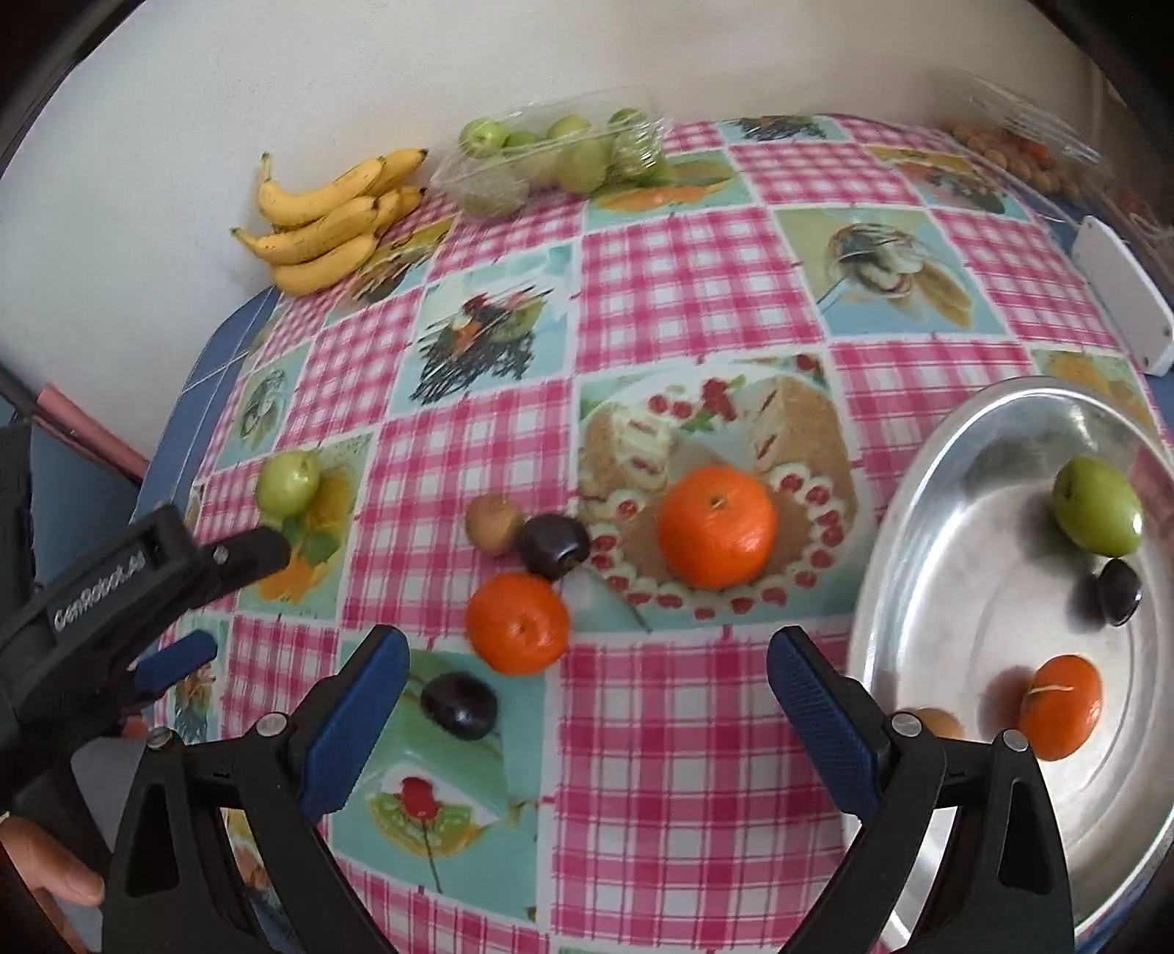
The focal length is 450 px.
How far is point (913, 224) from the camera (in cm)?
18.3
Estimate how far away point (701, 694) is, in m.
0.140
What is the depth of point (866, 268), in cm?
18.3
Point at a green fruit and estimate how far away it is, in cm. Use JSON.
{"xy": [287, 481], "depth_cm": 21.6}
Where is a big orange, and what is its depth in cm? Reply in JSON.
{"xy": [715, 521], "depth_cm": 12.9}
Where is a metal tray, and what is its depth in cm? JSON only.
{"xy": [963, 588], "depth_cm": 11.9}
